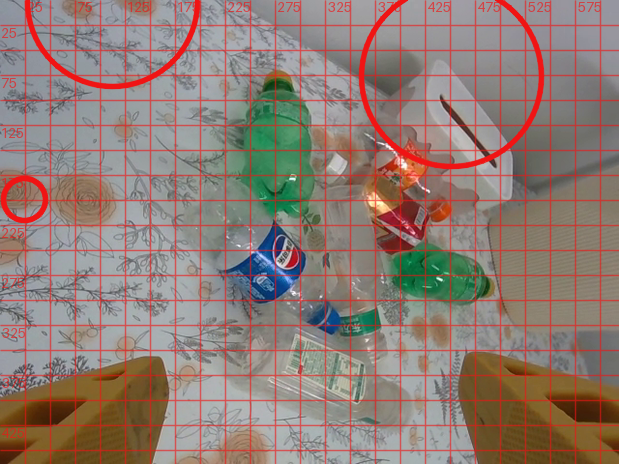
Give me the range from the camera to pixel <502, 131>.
Approximately 0.720 metres.

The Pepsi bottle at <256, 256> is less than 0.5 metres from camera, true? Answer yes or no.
Yes.

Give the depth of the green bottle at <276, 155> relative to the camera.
That's 0.307 metres.

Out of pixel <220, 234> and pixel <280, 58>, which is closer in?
Pixel <220, 234> is nearer.

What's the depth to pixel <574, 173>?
Pixel <574, 173> sits about 0.836 metres away.

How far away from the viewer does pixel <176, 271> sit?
Around 0.290 metres.

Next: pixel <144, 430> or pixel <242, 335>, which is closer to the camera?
Pixel <144, 430>, I think.

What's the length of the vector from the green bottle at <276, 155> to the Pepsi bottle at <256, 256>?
About 0.088 metres.

